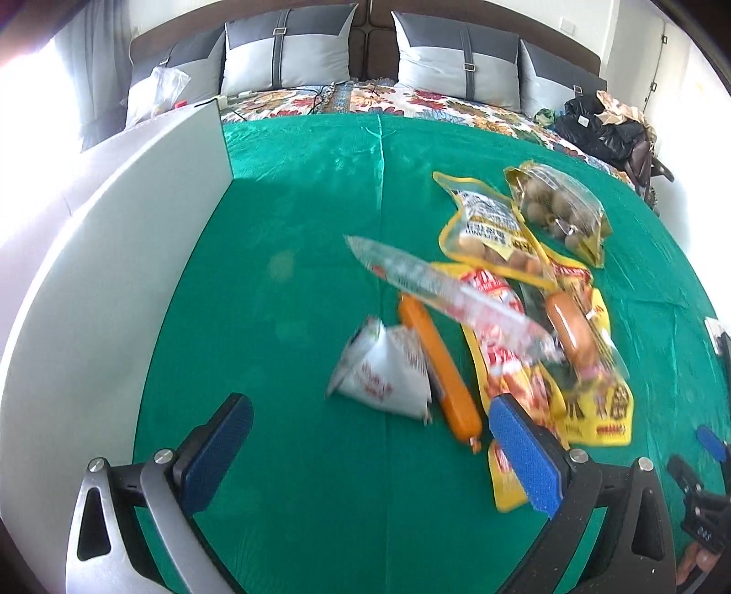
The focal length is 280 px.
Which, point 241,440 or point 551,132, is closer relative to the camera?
point 241,440

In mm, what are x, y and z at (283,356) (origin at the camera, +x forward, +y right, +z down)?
(160, -51, 25)

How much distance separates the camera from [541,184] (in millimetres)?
212

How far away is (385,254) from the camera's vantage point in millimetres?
181

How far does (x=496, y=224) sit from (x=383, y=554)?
0.745 feet

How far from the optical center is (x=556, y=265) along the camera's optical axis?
204 mm

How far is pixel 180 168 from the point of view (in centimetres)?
16.5

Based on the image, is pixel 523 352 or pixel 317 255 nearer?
pixel 523 352

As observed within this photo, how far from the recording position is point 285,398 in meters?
0.146

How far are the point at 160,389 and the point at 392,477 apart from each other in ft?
0.494

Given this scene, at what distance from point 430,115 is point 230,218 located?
27.34 inches

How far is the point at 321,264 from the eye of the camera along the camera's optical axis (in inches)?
7.90

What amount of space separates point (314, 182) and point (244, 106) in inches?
31.61

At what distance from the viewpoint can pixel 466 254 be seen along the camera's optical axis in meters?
0.175

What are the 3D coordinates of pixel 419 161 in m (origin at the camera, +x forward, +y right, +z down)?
(0.305, 0.061, -0.188)

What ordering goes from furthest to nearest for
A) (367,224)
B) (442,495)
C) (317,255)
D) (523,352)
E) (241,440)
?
1. (367,224)
2. (317,255)
3. (523,352)
4. (442,495)
5. (241,440)

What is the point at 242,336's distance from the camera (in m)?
0.165
